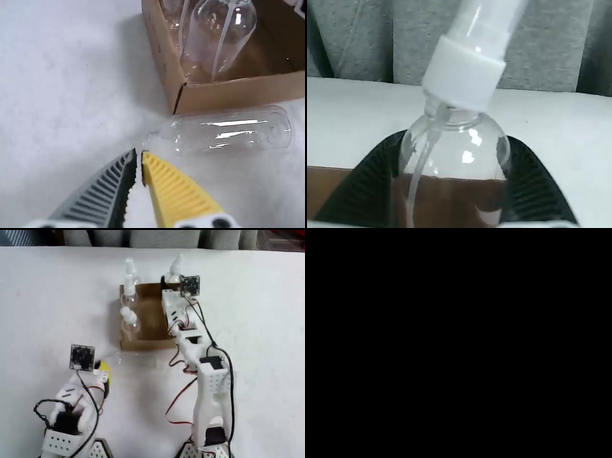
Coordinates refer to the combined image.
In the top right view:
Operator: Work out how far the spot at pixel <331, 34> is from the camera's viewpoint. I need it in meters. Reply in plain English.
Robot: It's 0.299 m away.
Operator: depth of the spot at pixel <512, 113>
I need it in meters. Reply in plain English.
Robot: That's 0.262 m.
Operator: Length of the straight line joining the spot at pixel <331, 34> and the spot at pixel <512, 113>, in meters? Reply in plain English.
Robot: ~0.203 m
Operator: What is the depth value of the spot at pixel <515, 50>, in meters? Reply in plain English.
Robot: Close to 0.256 m.
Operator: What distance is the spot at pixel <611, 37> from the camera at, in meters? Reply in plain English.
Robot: Close to 0.251 m.
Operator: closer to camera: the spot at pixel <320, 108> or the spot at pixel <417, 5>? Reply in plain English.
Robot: The spot at pixel <417, 5> is nearer the lens.
